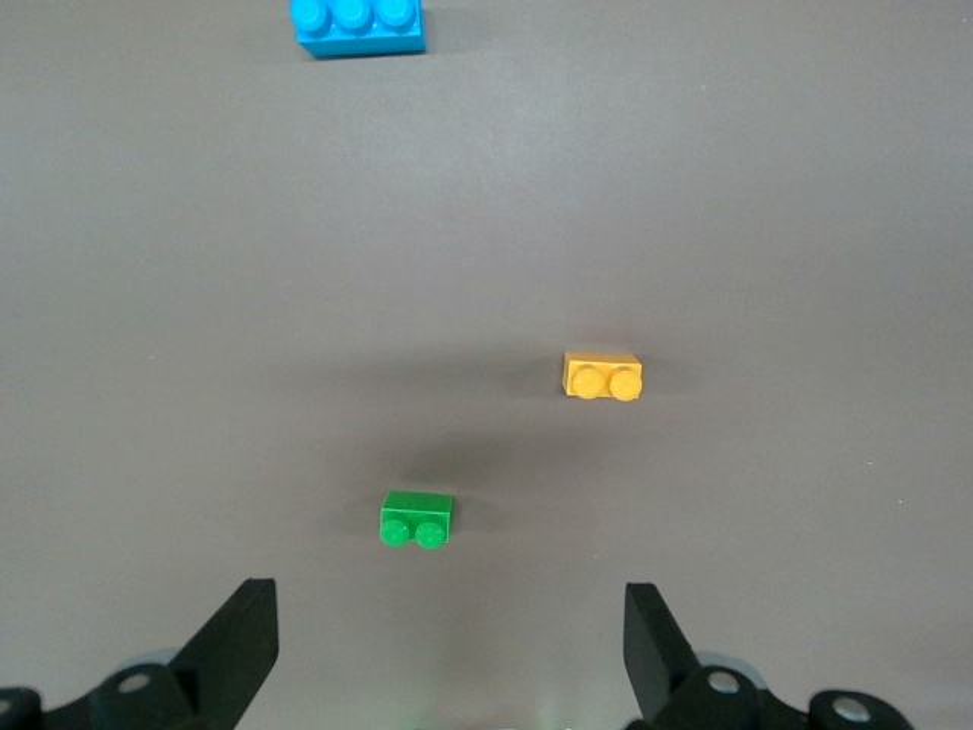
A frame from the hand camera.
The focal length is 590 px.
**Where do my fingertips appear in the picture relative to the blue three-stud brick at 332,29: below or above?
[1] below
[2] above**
1

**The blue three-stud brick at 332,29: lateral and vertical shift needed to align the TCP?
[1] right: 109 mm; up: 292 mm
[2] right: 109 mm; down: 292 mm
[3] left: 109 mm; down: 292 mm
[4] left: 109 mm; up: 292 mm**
4

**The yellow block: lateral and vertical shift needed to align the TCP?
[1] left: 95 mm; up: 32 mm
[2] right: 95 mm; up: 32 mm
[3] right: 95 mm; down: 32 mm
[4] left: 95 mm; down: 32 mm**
2

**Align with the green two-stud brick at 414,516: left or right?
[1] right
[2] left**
2

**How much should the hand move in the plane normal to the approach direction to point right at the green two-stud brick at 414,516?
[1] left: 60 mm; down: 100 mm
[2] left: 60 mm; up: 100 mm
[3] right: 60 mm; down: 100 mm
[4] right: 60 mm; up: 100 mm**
1

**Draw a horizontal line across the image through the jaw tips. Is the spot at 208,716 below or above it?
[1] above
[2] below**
2

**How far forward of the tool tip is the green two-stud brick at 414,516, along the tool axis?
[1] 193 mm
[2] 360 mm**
2

